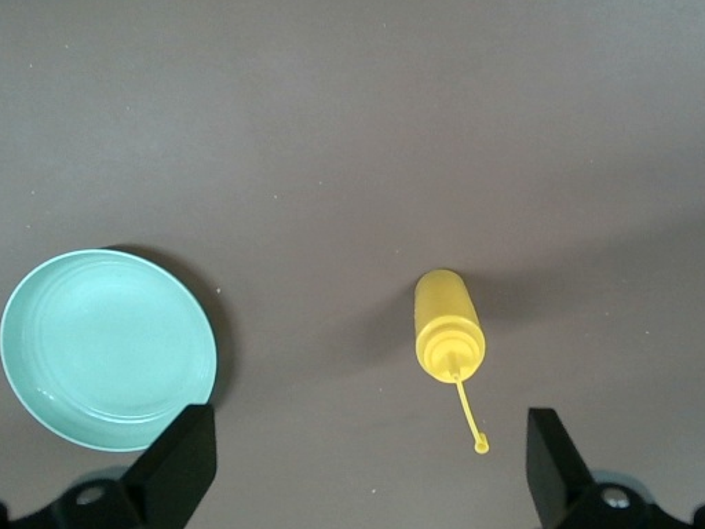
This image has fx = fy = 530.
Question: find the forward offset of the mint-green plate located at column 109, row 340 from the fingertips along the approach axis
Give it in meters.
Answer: 0.336 meters in the pointing direction.

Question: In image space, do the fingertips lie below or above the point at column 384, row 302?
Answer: In the photo, the fingertips are below the point at column 384, row 302.

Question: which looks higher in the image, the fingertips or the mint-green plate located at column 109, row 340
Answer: The mint-green plate located at column 109, row 340 is higher in the image.

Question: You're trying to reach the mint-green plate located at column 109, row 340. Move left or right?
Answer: From what I can see, left.

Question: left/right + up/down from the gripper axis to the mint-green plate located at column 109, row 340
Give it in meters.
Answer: It's 0.274 meters left and 0.090 meters down.

